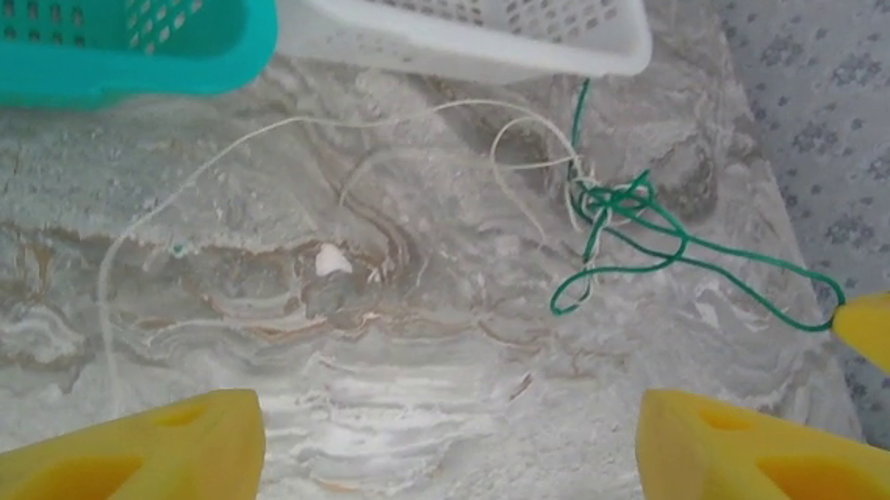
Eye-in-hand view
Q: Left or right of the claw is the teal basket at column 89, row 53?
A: left
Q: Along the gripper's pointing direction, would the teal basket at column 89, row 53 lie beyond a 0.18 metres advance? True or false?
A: False
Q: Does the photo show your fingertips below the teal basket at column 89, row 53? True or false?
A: True
